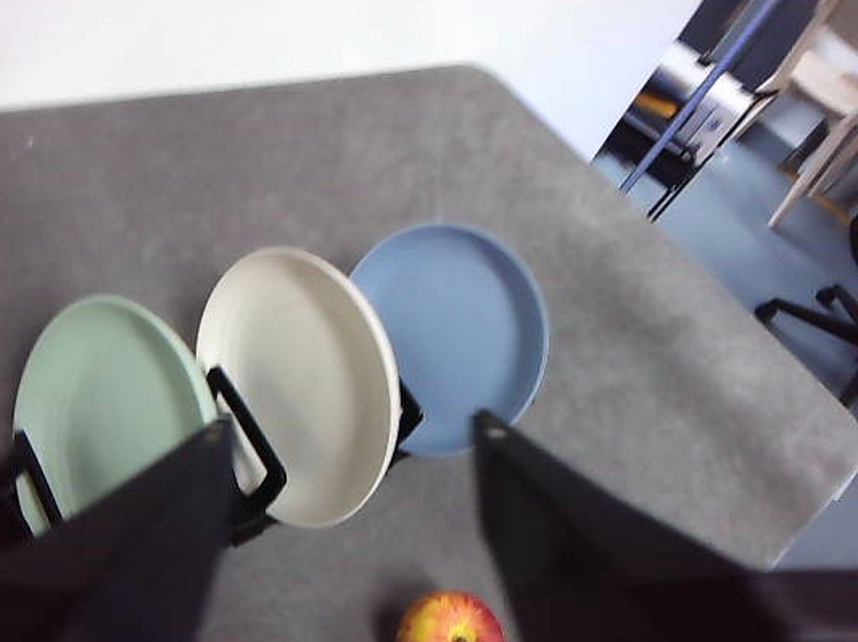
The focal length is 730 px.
Is the green plate near (111, 393) right of the gripper or left of it?
Left.
How far sideways must you move the gripper to be aligned with the apple near (448, 633)? Roughly is fine.
Right: 6 centimetres.
Determine if the end effector, advanced 10 centimetres along its pointing direction, would still be short of the apple near (448, 633). Write 1 for yes and 0 for no.
1
After going 10 centimetres forward, am I still short of the green plate near (111, 393)? Write 1 for yes and 0 for no.
1
What vertical jog, in the gripper frame, puts the fingertips in line with the apple near (448, 633)? Roughly is fine.
Down: 31 centimetres.
